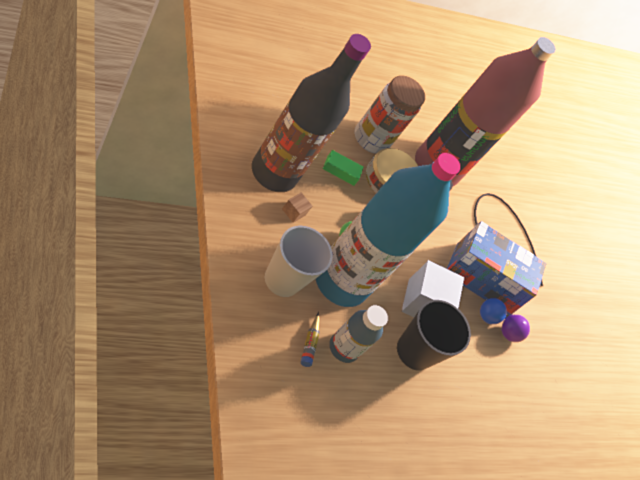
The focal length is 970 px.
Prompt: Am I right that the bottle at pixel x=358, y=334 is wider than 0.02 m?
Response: Yes.

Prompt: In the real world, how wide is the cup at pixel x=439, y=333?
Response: 0.11 m.

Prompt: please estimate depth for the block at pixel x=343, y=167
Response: 1.49 m.

